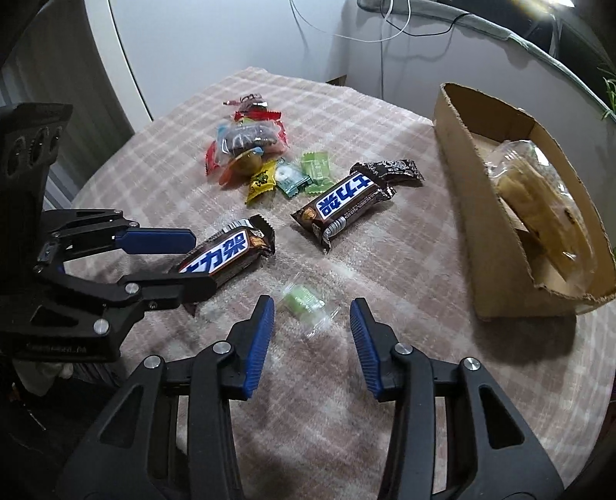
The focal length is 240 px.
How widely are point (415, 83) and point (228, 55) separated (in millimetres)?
501

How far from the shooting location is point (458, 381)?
6.1cm

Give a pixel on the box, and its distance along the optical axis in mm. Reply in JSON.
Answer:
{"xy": [481, 215], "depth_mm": 126}

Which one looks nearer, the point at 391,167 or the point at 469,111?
the point at 391,167

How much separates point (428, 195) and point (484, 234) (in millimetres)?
70

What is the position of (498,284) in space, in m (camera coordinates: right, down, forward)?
(0.110, 0.024, 0.104)

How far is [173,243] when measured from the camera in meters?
0.143

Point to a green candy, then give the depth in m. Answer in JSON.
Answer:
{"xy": [304, 304], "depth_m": 0.139}

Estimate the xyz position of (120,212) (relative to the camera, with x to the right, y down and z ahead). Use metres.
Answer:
(-0.146, -0.024, 0.139)

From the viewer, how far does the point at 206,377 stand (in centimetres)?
6.1

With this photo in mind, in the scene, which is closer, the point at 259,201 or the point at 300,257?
the point at 300,257

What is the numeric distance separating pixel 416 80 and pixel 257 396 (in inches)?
29.58

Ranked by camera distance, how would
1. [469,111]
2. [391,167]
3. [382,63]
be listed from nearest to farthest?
[391,167], [469,111], [382,63]

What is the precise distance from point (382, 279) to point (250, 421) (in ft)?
0.394

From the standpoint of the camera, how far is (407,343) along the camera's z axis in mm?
122

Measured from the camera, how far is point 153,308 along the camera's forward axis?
0.091 metres

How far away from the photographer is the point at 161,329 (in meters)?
0.131

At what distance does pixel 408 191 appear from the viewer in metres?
0.186

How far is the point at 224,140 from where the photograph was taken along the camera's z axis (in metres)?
0.195
